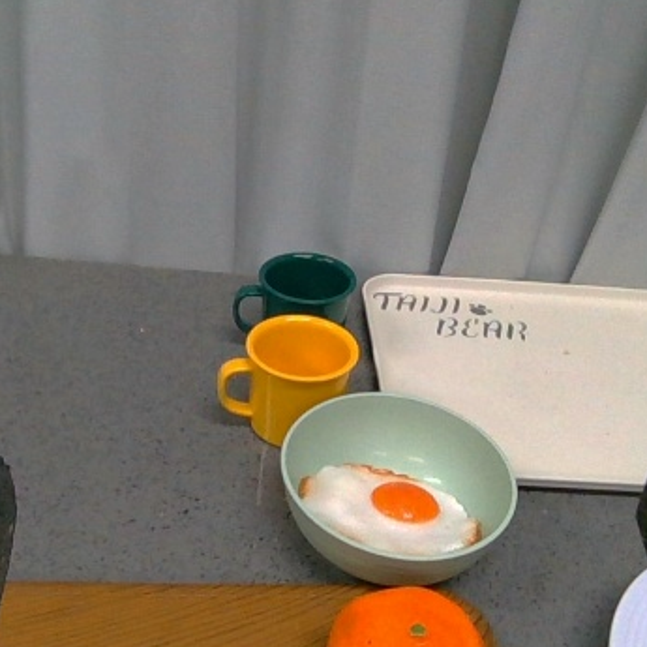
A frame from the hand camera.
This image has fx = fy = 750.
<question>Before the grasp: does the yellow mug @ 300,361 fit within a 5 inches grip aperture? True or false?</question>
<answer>True.</answer>
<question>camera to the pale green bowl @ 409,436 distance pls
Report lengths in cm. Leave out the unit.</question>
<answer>48.7</answer>
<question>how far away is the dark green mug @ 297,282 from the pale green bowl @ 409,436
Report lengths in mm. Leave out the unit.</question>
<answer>182</answer>
